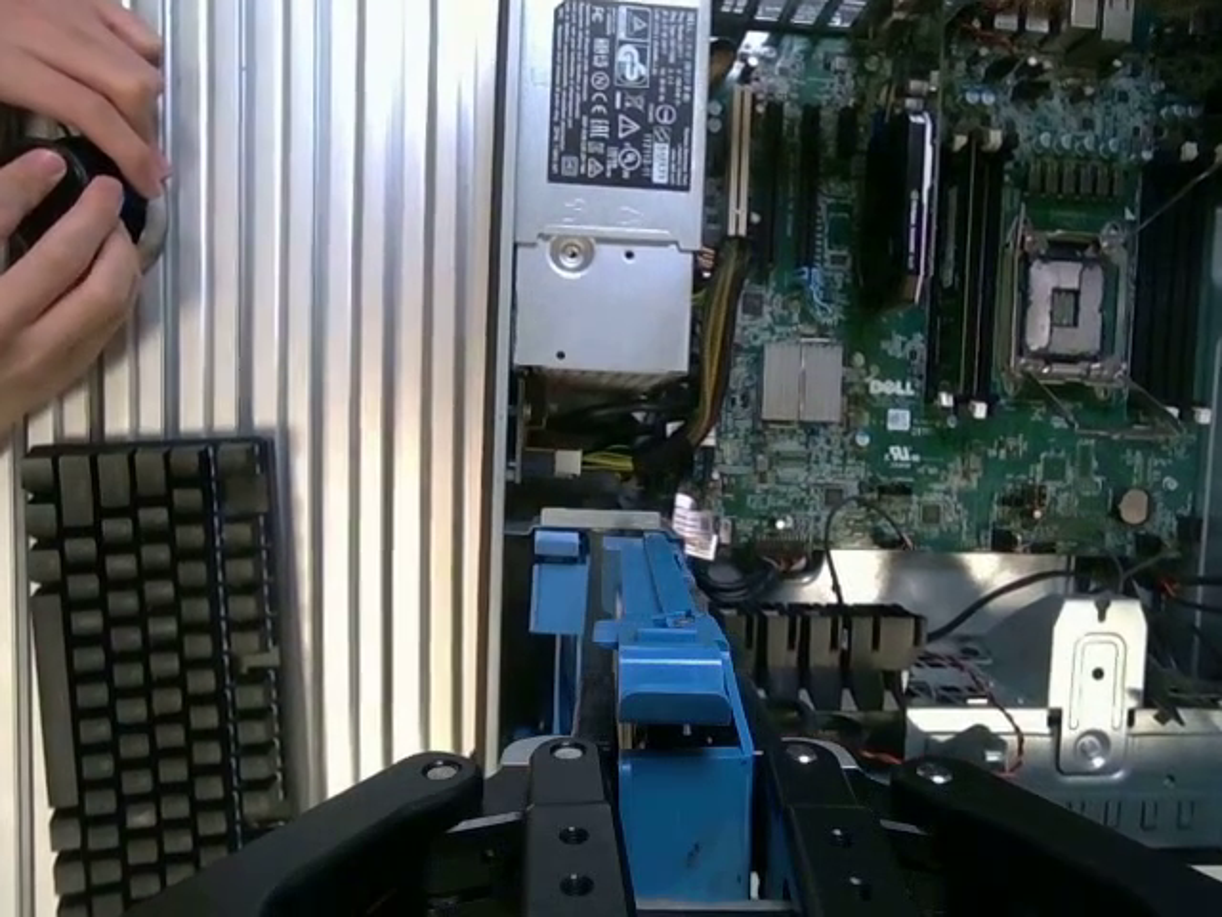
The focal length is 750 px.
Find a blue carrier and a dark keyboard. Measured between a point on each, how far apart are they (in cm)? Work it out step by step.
Blue carrier: pixel (678, 698), depth ≈ 11.8 cm
Dark keyboard: pixel (155, 652), depth ≈ 39.5 cm
Offset across the image ≈ 25.9 cm
Depth offset = 39.5 − 11.8 = 27.7 cm
Distance = √(offset across the image² + depth offset²) = √(25.9² + 27.7²) = 37.9 cm
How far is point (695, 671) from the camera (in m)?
0.12
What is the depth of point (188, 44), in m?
0.42
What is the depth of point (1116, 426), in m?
0.44
